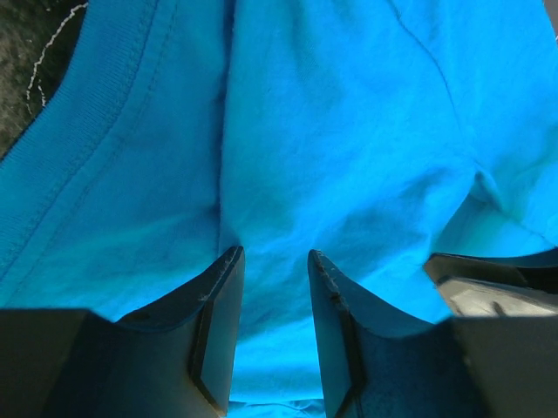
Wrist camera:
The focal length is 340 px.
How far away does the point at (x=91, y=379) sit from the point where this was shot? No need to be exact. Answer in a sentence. The distance from the camera to the point at (x=91, y=379) is 4cm.
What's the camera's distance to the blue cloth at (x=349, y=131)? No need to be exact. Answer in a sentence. The blue cloth at (x=349, y=131) sits 15cm from the camera.
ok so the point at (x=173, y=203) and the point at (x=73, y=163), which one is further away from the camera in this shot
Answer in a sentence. In this photo, of the point at (x=173, y=203) and the point at (x=73, y=163), the more distant one is the point at (x=173, y=203).
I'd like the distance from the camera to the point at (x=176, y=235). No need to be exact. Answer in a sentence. The point at (x=176, y=235) appears at a camera distance of 13cm.
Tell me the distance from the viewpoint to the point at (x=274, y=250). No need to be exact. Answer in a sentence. The camera's distance to the point at (x=274, y=250) comes out to 16cm.
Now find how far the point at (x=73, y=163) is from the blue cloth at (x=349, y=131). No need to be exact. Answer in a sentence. The blue cloth at (x=349, y=131) and the point at (x=73, y=163) are 10cm apart.
